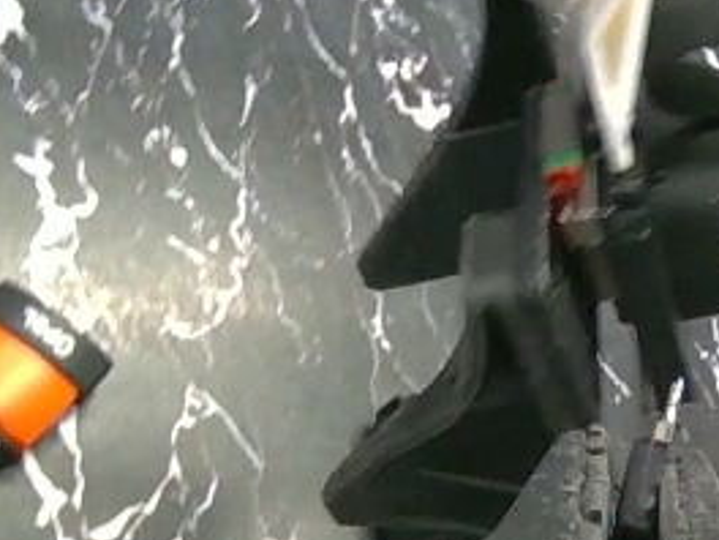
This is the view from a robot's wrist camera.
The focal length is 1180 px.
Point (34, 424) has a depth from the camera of 42.3 cm.
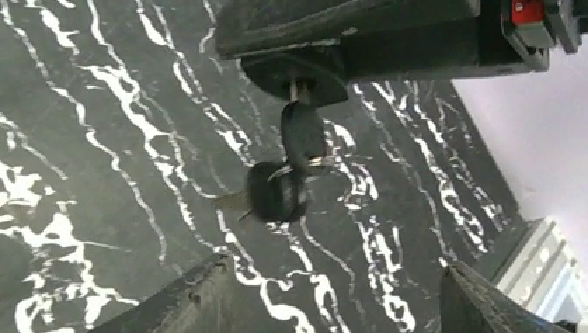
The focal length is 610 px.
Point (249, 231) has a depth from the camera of 47.0 cm.
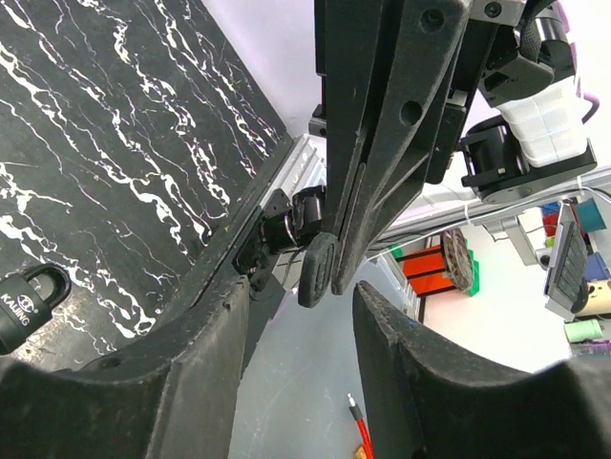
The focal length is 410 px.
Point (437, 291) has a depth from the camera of 203.7 cm.
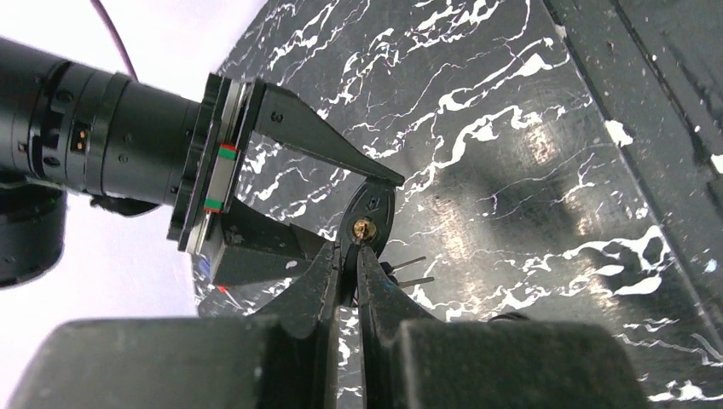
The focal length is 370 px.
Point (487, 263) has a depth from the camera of 30.9 cm.
